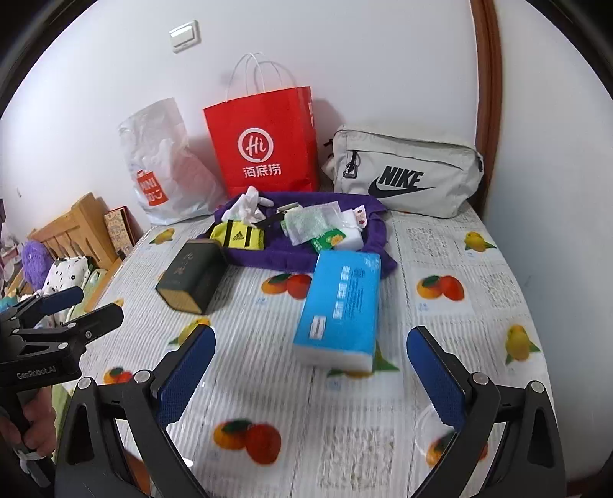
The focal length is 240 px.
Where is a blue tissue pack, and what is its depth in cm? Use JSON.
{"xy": [339, 307], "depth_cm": 26.4}
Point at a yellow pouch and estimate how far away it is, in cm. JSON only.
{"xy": [240, 238], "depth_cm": 44.2}
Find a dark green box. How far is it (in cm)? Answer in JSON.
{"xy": [192, 278], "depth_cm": 32.3}
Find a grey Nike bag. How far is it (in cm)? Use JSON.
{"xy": [402, 172], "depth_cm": 44.0}
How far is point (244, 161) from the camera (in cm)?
50.4
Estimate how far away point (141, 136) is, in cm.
37.4
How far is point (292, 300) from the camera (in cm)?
35.3
